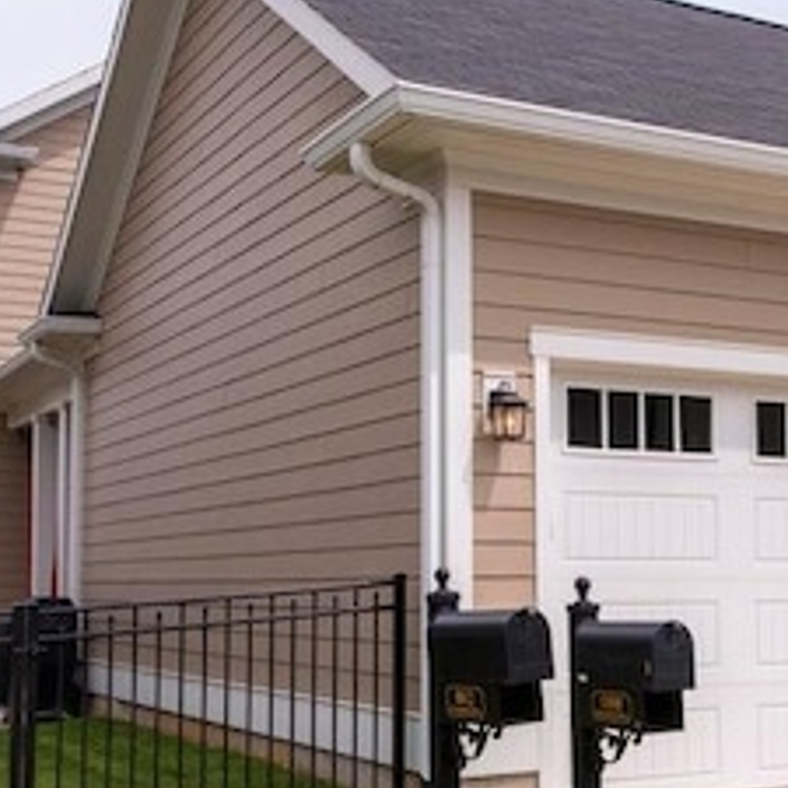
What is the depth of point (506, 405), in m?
6.527
